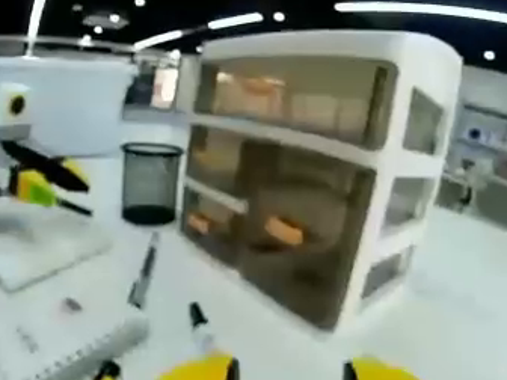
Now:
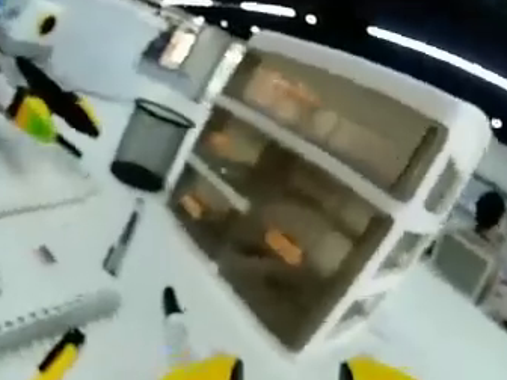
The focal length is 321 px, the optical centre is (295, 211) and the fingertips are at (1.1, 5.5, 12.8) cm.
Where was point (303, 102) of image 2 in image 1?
[266, 92]
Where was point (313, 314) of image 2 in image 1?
[335, 289]
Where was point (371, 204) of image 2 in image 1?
[351, 163]
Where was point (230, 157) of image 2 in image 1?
[218, 168]
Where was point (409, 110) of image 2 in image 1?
[354, 60]
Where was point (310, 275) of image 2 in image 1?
[317, 252]
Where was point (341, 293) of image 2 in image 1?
[351, 260]
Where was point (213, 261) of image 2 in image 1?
[234, 268]
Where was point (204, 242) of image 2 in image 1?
[221, 253]
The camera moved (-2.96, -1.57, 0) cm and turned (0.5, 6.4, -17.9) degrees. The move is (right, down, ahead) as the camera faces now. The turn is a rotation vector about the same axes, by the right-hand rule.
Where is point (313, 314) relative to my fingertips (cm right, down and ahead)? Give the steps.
Same point in image 1: (335, 289)
Lens distortion: small
Without the rotation = (335, 289) rotated by (-0.5, -6.4, 17.9) degrees = (273, 295)
Shift in x = 273 - 313 = -40 px
Pixels from centre = 273 - 295 = -22 px
Depth = (focal length * move right - pixels from centre * move ahead) / shift = (321 * (-2.96) - (-22) * 0) / (-40) = (-950.16 - 0) / (-40) = -950.16 / (-40) = 23.8 cm
Right of the camera: about 1.4 cm
Down from the camera: about 7.9 cm
From the fingertips = (right, down, depth) - fingertips = (1.4, 7.9, 23.8) - (1.1, 5.5, 12.8) = (0.3, 2.4, 11.0) cm
Would the fingertips close on that exact spot? no
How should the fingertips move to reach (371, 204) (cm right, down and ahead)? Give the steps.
Same point in image 1: (351, 163)
Lens distortion: small
Without the rotation = (351, 163) rotated by (-0.5, -6.4, 17.9) degrees = (326, 180)
Shift in x = 326 - 371 = -45 px
Pixels from centre = 326 - 295 = 31 px
Depth = (focal length * move right - pixels from centre * move ahead) / shift = (321 * (-2.96) - 31 * 0) / (-45) = (-950.16 - 0) / (-45) = -950.16 / (-45) = 21.1 cm
Right of the camera = (x - centre x) * depth / focal length = (371 - 295) * 21.1 / 321 = 5.0 cm
Down from the camera = (y - centre y) * depth / focal length = (204 - 211) * 21.1 / 321 = -0.5 cm
From the fingertips = (right, down, depth) - fingertips = (5.0, -0.5, 21.1) - (1.1, 5.5, 12.8) = (3.9, -6.0, 8.3) cm
Would the fingertips close on that exact spot? no
